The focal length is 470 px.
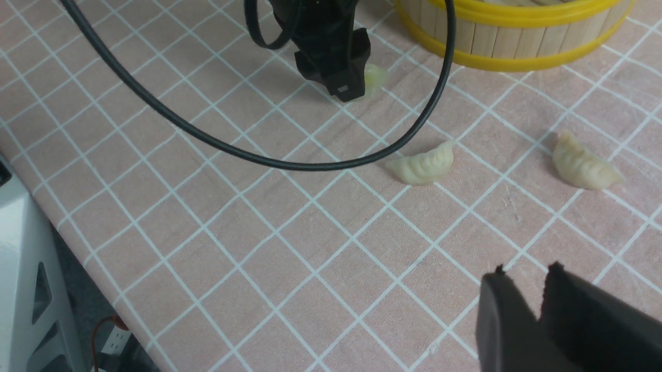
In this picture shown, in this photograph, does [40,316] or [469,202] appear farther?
[40,316]

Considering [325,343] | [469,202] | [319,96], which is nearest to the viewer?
[325,343]

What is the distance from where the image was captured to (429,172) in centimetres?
36.3

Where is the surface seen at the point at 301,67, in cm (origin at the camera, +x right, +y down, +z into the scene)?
(-2.9, -9.3, 34.3)

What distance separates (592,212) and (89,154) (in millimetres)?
432

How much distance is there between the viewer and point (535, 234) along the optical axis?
345 mm

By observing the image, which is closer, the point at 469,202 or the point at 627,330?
the point at 627,330

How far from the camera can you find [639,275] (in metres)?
0.322

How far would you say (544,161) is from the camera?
369mm

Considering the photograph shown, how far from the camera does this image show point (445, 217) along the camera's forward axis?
360 mm

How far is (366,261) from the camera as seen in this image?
1.161 feet

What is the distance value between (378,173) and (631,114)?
206mm

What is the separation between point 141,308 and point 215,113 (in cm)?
18.5

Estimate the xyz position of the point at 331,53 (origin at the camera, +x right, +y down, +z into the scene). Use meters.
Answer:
(-0.007, -0.099, 0.330)

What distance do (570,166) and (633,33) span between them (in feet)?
0.524

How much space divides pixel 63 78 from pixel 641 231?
1.788ft

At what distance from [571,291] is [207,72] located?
0.433 meters

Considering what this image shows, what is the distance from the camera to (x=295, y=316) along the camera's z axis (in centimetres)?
34.3

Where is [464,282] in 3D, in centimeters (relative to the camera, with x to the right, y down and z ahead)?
(8.8, 6.3, 33.6)

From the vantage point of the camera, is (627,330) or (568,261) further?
(568,261)

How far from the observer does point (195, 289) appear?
1.195 ft

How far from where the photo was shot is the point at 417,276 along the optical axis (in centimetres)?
34.3

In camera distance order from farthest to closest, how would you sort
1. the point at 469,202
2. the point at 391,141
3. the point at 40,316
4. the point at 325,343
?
the point at 40,316
the point at 391,141
the point at 469,202
the point at 325,343
